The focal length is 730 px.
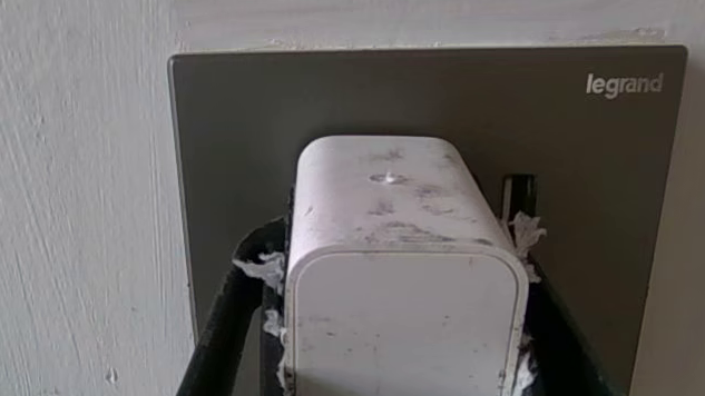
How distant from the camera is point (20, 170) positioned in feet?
0.492

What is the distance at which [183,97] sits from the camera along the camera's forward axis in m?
0.139

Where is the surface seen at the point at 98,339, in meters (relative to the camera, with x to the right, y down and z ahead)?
(-0.058, 0.032, 0.160)

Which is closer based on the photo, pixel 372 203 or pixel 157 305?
pixel 372 203

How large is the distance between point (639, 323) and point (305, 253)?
0.090 metres

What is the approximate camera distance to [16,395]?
0.164 meters

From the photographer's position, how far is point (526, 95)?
139mm

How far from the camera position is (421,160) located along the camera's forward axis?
0.411 feet

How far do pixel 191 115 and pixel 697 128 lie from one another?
9.9cm

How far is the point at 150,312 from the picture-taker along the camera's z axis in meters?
0.158

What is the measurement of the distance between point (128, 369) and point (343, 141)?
75mm

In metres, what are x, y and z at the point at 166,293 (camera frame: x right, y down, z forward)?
(-0.041, 0.021, 0.157)

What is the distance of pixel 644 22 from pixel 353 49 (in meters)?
0.055

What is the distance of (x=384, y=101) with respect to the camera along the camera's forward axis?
139mm

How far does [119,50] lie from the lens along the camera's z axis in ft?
0.473

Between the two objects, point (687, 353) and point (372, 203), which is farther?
point (687, 353)

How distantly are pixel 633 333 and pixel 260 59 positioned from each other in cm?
9.4

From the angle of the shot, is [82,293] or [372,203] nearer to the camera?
[372,203]

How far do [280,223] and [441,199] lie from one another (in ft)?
0.128

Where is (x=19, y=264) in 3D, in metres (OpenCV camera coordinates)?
(-0.073, 0.014, 0.155)

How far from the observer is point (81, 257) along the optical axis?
15.5 cm
